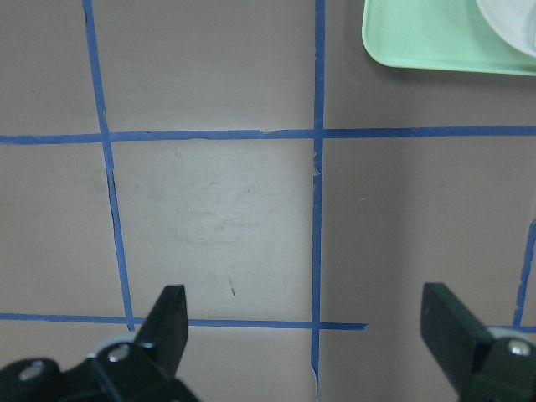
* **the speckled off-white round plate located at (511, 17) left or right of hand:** right
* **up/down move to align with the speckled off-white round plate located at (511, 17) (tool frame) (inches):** up 6.5
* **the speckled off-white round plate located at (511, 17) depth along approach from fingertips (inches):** 10.3
